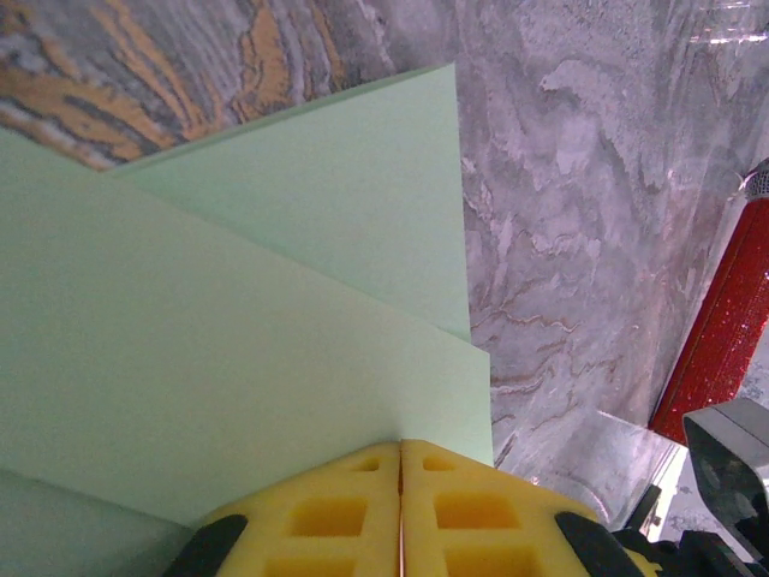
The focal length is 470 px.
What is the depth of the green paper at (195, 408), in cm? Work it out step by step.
Physical size: about 3.6 cm
Edge pixels: (150, 513), (265, 250)
Size in the image = sqrt((265 - 150)^2 + (513 - 250)^2) = 287 px
Depth = focal length * physical size / size in the image = 470 * 3.6 / 287 = 5.9 cm
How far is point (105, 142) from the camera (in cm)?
4.4
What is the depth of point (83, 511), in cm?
5.4
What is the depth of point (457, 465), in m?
0.078
